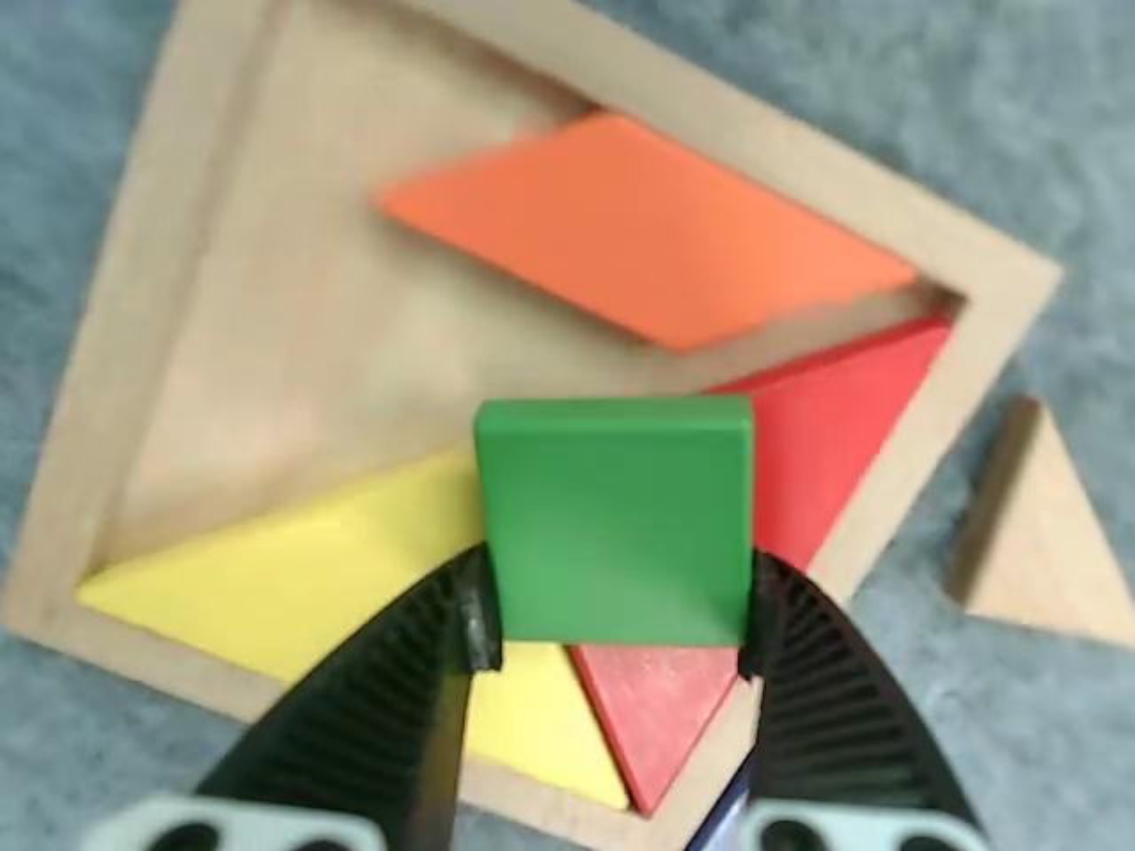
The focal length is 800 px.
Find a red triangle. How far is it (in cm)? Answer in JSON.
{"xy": [836, 417], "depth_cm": 11.5}
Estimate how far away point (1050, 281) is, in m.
0.11
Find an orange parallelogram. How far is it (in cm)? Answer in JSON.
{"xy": [646, 231], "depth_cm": 10.7}
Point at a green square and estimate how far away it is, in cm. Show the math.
Position in the image: (616, 515)
Edge pixels: (485, 521), (752, 521)
Size in pixels = 752 − 485 = 267 px
Real size ≈ 3.5 cm
Distance from the camera = focal length × real size / size in pixels = 800 × 3.5 / 267 = 10.5 cm
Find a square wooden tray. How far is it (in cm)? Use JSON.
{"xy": [160, 355], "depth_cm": 11.9}
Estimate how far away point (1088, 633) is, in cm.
12.6
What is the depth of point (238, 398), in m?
0.12
